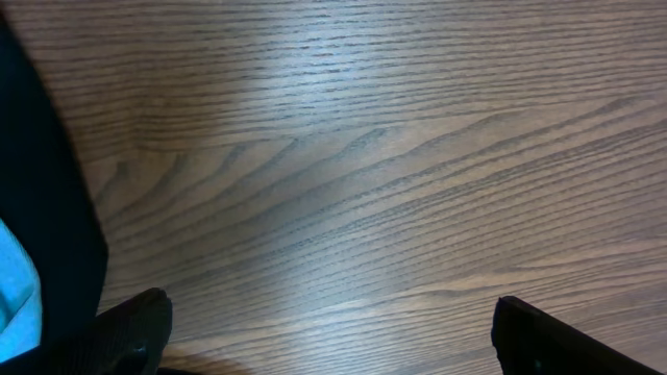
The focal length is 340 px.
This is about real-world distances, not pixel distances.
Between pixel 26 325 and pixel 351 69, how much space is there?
22.1 centimetres

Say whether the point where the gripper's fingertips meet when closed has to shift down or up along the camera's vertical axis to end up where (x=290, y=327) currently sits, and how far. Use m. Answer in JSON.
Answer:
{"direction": "down", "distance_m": 0.063}

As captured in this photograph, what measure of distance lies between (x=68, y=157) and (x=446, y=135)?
21.4 centimetres

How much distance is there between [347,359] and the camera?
253 mm

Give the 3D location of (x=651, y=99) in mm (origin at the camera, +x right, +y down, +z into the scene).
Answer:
(229, -65, 242)

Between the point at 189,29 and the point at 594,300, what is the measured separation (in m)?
0.370

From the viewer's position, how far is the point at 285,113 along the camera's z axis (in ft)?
0.628

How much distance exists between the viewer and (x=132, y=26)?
164mm

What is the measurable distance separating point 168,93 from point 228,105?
31 millimetres

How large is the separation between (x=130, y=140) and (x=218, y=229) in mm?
68

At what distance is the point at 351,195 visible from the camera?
21.5 centimetres

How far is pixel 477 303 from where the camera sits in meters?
0.264

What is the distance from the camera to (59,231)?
0.178 meters

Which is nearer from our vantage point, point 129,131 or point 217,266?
point 129,131

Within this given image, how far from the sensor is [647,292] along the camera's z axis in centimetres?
30.4

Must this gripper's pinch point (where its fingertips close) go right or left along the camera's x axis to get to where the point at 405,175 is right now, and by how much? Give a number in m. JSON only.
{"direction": "right", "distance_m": 0.047}

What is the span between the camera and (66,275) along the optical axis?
184mm

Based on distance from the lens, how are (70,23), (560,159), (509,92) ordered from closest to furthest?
(70,23) → (509,92) → (560,159)

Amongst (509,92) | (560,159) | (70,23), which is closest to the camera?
(70,23)

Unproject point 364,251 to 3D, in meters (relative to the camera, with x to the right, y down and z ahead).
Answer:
(0.020, 0.042, 0.229)

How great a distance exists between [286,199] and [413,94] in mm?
100

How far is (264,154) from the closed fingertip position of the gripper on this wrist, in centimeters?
12.1

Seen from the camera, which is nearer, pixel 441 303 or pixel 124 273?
pixel 124 273

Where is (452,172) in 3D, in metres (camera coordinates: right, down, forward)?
(0.078, -0.011, 0.225)

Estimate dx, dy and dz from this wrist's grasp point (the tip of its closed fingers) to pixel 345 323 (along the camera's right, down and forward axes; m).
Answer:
(0.008, 0.063, 0.148)

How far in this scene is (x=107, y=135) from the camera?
0.576 ft

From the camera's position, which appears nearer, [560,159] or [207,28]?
[207,28]
